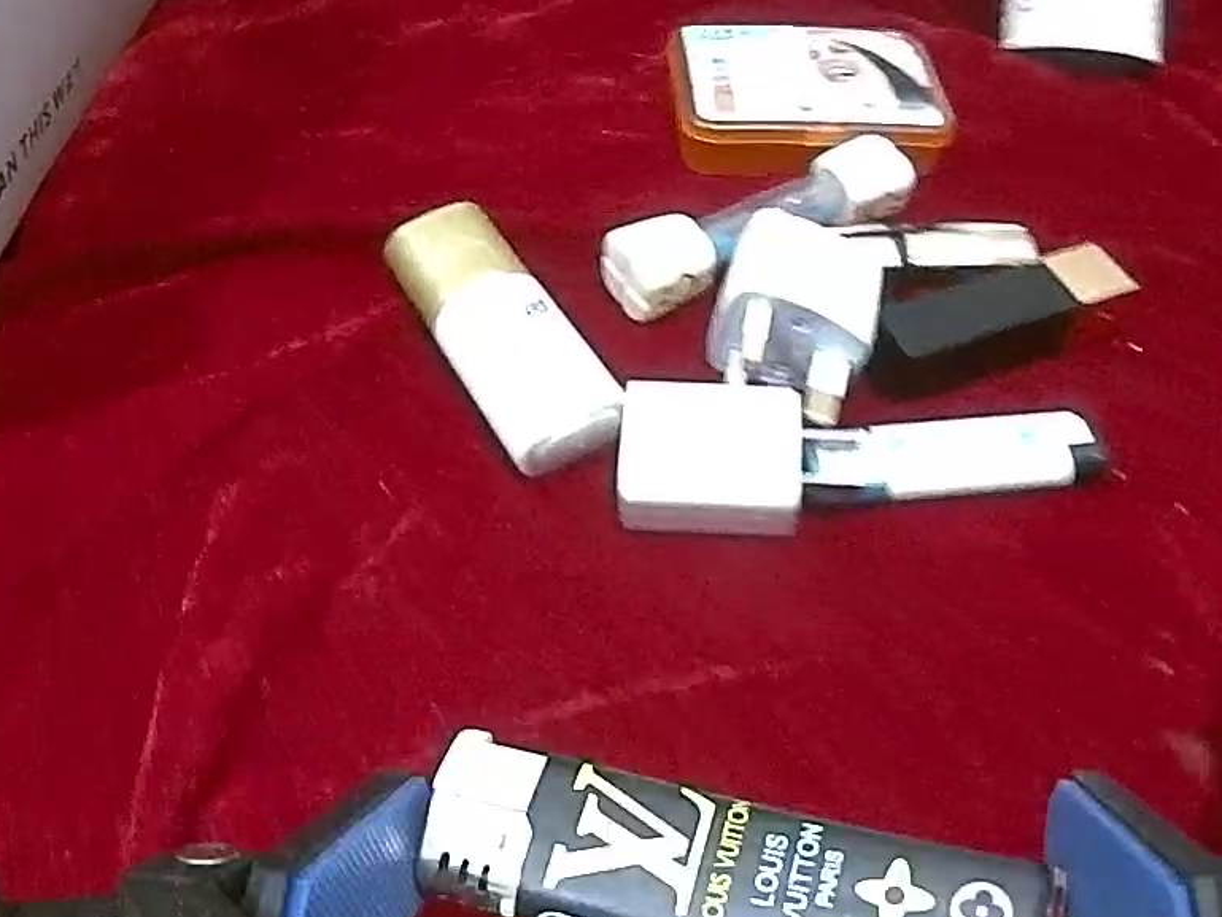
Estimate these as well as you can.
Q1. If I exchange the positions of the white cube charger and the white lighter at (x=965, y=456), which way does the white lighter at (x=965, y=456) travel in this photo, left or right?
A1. left

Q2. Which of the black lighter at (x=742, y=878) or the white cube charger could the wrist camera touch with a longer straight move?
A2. the white cube charger

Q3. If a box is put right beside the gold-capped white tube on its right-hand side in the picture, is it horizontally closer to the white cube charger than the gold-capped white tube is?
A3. yes

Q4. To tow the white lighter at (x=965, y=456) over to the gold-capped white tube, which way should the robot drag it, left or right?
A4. left

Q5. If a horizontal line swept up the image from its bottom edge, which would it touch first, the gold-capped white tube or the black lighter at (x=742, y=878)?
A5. the black lighter

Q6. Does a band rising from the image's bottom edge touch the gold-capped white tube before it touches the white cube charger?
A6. no

